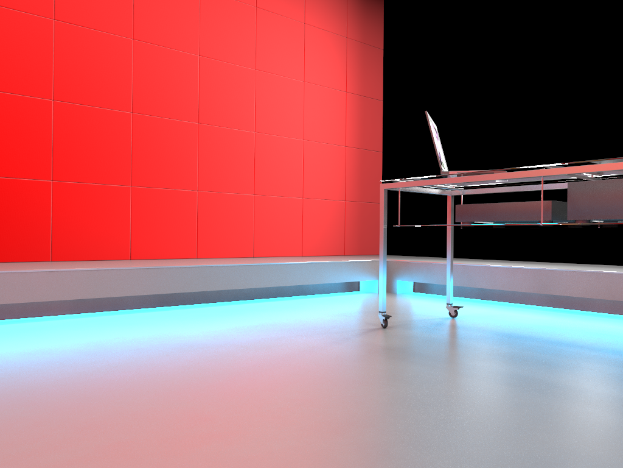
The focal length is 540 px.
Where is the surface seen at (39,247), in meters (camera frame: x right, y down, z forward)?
(-1.66, 0.08, 3.30)

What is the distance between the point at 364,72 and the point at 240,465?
459 centimetres

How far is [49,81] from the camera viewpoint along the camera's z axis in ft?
10.9

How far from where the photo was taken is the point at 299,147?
4605 mm

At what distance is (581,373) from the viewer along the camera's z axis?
1714 mm

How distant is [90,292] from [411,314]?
1690 millimetres

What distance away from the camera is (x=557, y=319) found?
2.87 m

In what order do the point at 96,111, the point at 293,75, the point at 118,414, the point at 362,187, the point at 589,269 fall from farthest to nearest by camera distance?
the point at 362,187 → the point at 293,75 → the point at 96,111 → the point at 589,269 → the point at 118,414

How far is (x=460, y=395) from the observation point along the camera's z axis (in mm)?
1456

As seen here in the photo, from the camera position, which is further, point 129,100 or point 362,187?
point 362,187

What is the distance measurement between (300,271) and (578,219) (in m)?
1.94

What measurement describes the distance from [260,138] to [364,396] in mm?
3189

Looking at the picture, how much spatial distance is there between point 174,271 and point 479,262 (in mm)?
2099

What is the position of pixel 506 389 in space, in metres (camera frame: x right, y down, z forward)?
(0.55, 0.44, 1.52)

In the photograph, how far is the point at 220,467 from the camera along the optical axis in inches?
39.0

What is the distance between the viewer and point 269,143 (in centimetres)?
440

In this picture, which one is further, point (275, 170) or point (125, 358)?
point (275, 170)

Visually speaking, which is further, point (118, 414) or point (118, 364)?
point (118, 364)

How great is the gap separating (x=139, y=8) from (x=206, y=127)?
0.91 meters

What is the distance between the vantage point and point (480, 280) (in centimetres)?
351

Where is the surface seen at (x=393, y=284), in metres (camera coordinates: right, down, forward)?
(0.62, 0.38, 4.08)

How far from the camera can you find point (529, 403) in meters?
1.39

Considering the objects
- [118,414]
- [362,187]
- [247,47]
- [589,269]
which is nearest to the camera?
[118,414]
